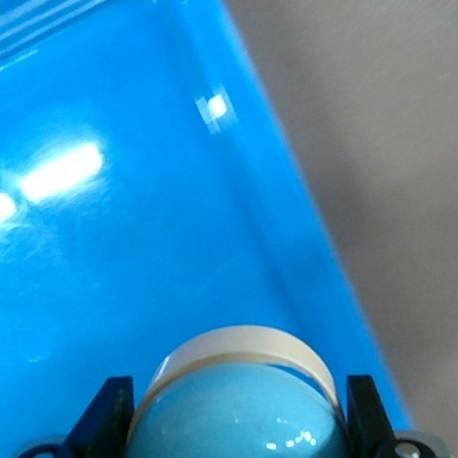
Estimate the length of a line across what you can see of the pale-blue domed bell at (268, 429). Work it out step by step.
Actual span ≈ 5.2 cm
Opposite edges: (130, 429), (345, 429)
Apparent span = 345 − 130 = 215 px
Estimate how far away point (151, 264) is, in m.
0.217
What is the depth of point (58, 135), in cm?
21.0
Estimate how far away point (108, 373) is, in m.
0.227
